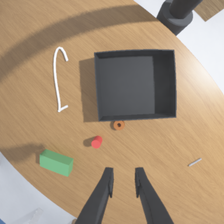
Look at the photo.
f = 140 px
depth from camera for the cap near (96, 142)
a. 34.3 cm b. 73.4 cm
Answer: a.
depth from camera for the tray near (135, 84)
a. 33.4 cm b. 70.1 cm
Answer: a.
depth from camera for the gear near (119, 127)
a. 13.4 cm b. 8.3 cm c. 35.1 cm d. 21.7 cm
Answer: c.
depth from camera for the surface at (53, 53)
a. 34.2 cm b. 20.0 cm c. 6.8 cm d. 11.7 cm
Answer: a.
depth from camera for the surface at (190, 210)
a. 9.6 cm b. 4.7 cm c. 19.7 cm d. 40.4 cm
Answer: d.
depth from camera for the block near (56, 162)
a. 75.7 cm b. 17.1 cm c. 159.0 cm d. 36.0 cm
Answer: d.
